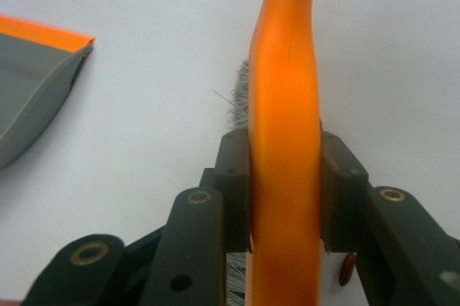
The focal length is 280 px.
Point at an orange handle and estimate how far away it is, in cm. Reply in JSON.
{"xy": [283, 108], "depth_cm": 8.2}
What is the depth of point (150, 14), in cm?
18.8
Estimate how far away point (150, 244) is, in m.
0.068
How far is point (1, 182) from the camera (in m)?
0.205
